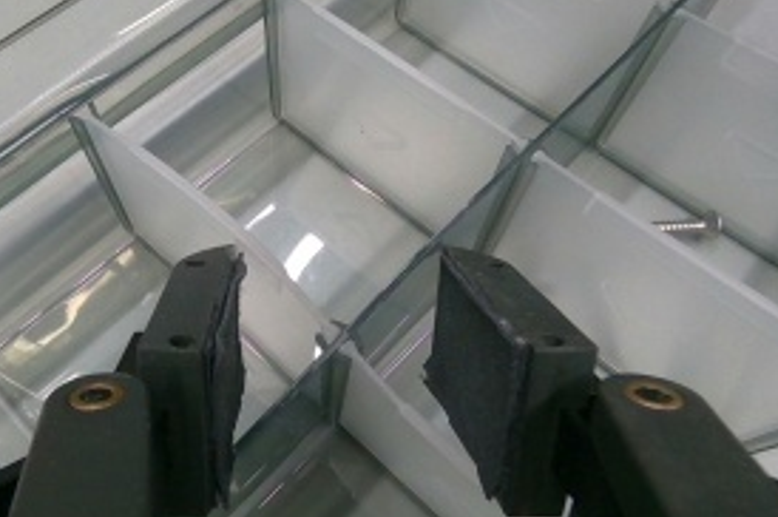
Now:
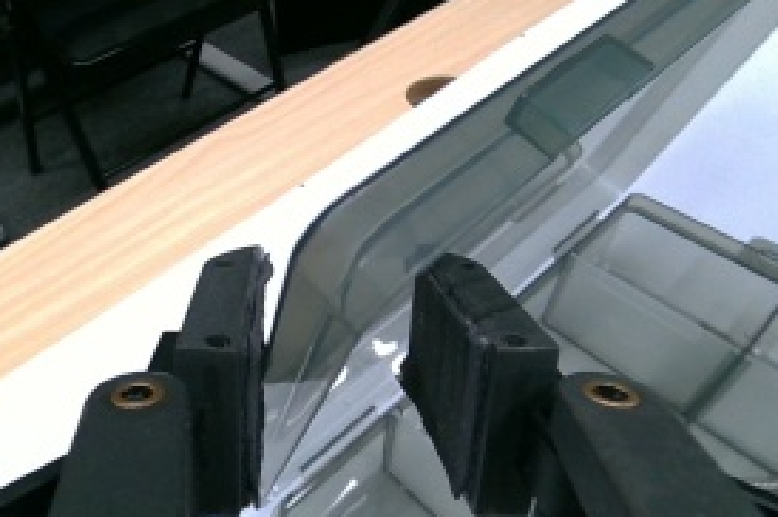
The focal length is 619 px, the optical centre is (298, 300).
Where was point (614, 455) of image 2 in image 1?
on the gripper
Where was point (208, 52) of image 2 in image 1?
out of view
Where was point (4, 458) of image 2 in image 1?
out of view
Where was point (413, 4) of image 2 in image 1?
out of view
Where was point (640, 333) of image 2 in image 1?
[525, 6]
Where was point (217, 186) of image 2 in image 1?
out of view
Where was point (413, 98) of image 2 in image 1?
out of view
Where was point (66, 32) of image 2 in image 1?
out of view
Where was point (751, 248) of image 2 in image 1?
out of view
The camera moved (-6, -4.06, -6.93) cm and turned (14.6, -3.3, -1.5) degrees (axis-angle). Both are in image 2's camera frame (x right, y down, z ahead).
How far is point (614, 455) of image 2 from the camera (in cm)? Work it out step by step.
Same point in image 1: it moves with the camera, so can't triangulate
Depth ≈ 6.0 cm
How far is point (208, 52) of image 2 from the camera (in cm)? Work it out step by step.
Same point in image 1: out of view, so can't triangulate
Depth ≈ 170.5 cm
